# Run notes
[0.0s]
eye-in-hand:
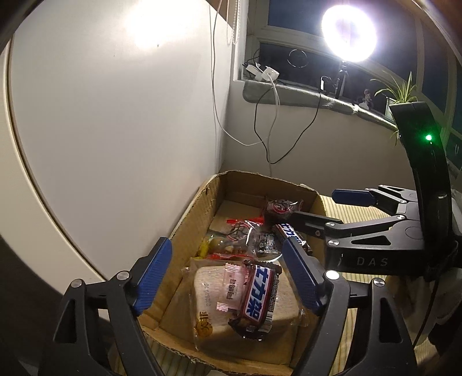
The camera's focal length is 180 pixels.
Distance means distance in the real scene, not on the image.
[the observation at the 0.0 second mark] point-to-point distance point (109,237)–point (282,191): 10 in
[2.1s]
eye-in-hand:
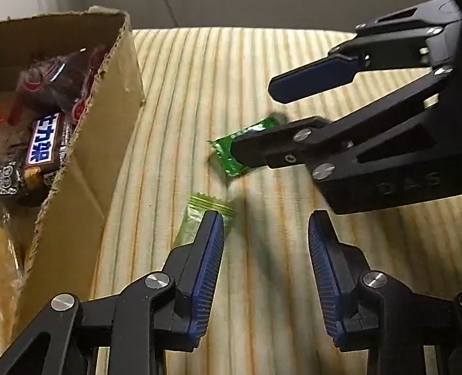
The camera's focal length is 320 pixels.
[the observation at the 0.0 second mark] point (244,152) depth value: 27 in
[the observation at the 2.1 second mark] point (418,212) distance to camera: 6 in
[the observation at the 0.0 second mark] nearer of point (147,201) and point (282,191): point (147,201)
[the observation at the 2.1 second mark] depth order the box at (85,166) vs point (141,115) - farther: point (141,115)
